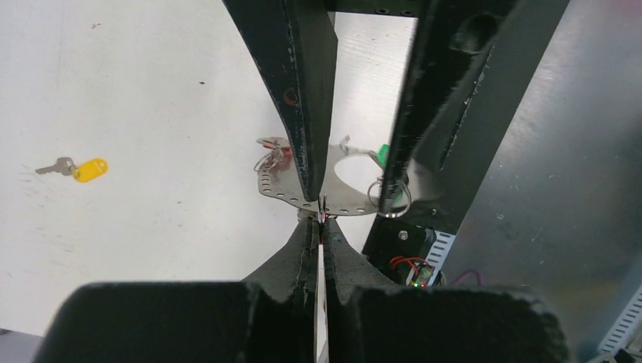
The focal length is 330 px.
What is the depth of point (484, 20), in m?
0.067
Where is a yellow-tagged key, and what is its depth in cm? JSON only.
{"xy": [92, 169], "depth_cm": 44.3}
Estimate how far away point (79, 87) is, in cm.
41.1
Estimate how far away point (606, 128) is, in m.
0.447
